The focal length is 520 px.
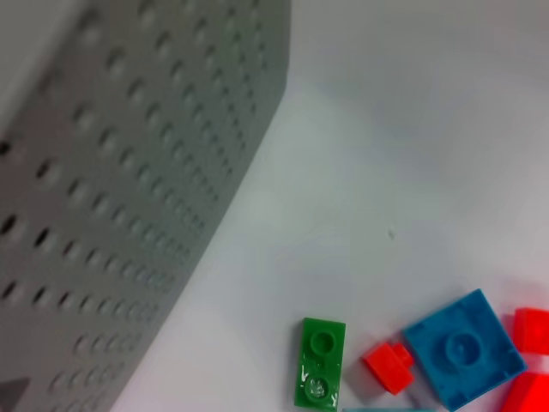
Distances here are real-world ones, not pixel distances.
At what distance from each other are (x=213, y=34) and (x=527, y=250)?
152 mm

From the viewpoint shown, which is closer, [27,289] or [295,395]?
[27,289]

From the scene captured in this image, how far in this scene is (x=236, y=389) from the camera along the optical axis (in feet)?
0.648

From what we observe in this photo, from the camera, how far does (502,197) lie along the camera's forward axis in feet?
0.676

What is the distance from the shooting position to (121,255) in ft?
0.406

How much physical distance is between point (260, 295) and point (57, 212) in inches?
4.87

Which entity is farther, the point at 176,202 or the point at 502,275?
the point at 502,275

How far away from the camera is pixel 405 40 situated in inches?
8.71

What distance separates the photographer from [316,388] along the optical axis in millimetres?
187

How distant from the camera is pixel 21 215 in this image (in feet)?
0.264

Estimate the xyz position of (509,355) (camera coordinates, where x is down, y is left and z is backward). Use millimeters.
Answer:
(52, -85, -186)

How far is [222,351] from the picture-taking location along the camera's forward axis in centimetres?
20.0

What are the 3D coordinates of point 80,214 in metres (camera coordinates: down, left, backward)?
(0.001, 0.035, -0.097)

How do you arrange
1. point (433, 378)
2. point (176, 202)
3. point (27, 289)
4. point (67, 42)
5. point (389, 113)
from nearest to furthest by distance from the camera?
point (67, 42) → point (27, 289) → point (176, 202) → point (433, 378) → point (389, 113)

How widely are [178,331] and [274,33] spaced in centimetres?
11.6

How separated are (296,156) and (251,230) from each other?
0.036 meters

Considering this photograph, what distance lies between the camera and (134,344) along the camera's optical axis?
0.170 metres

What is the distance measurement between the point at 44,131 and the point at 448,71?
0.183m

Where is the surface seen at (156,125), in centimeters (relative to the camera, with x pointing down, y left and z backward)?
(-1.7, 2.3, -10.8)

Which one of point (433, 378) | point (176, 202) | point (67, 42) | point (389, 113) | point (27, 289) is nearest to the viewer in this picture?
point (67, 42)

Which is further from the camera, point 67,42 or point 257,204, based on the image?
point 257,204

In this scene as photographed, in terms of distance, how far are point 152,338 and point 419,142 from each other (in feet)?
0.424

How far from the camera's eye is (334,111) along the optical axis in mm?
217
